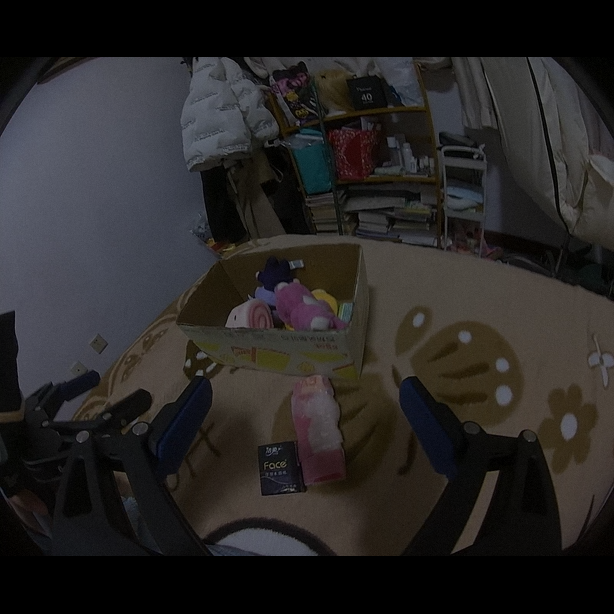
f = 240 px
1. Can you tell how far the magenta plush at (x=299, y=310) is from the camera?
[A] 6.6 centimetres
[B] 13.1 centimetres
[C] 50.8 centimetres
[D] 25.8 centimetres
D
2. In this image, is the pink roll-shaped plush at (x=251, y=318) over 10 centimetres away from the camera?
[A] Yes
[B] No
A
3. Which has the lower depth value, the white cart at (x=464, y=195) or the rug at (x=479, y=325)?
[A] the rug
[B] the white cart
A
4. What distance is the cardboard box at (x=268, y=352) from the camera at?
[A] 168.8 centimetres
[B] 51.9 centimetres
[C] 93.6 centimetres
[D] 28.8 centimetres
D
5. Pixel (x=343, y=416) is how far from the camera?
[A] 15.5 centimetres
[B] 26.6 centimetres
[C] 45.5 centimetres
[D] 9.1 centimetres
B
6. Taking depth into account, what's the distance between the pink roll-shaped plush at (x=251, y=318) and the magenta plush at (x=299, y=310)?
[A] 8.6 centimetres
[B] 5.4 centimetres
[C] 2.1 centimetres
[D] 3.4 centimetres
A
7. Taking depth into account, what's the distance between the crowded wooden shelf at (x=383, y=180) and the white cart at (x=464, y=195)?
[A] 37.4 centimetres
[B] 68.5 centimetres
A
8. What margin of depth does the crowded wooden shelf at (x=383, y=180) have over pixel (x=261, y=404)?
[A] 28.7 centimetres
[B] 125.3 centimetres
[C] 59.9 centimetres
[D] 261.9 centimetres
C
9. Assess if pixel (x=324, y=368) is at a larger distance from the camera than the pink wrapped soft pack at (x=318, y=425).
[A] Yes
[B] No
A
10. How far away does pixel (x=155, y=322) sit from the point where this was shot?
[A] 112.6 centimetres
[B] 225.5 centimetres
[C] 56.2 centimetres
C
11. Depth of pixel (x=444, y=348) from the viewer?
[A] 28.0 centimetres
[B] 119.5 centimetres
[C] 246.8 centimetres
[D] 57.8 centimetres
A
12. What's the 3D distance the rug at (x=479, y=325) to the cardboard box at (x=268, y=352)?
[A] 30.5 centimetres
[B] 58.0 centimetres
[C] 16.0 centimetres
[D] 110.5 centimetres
A
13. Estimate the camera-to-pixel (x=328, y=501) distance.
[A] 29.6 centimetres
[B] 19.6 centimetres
B
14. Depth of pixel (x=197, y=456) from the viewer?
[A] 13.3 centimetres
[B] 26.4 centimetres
B
